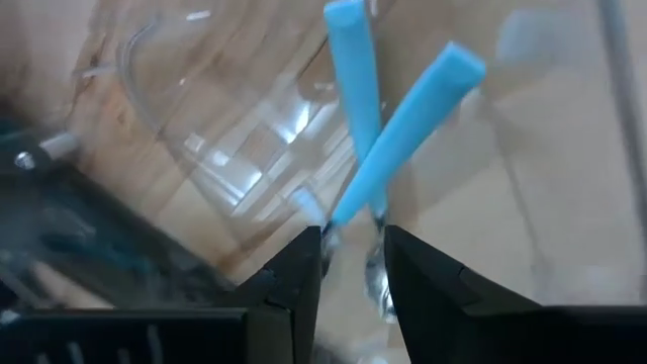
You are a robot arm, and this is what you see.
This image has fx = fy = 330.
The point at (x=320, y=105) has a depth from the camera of 14.8cm.
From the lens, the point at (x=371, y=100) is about 13.9cm away.
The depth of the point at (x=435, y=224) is 17.0cm.
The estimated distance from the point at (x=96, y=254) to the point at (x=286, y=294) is 19.1cm.
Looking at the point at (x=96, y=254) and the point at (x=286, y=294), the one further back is the point at (x=96, y=254).
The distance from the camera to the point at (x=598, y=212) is 15.3cm.
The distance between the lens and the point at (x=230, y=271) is 21.9cm.
